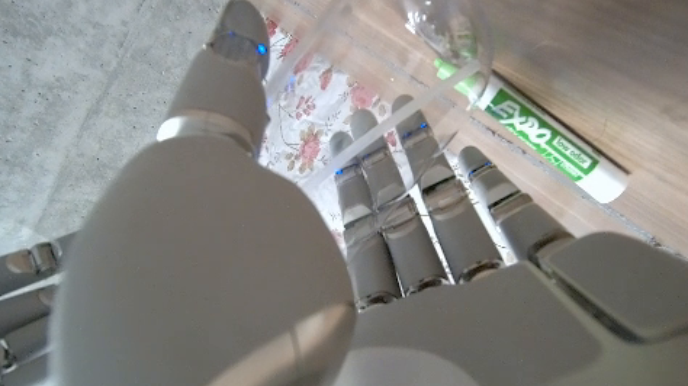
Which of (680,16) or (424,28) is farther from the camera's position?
(424,28)

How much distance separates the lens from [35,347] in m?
0.19

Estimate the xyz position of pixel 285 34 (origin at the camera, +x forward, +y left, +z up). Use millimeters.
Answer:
(745, 127, 322)

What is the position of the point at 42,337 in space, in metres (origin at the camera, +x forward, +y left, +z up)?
(0.193, 0.171, -0.076)

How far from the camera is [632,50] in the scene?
0.320 ft

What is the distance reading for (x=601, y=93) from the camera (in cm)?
12.6

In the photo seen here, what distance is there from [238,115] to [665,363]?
0.09 meters

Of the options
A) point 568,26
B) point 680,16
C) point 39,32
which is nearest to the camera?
point 680,16

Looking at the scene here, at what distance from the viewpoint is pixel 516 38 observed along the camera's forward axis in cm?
13.8

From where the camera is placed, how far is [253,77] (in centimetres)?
8.9

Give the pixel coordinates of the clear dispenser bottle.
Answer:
[407,22]

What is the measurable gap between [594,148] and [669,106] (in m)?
0.07

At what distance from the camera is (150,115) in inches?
32.19

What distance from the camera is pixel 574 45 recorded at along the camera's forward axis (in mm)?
115

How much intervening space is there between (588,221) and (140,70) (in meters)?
0.86

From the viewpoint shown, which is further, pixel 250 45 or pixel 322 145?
pixel 322 145

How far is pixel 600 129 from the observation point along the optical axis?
0.15 metres

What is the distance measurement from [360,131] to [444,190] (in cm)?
3.6
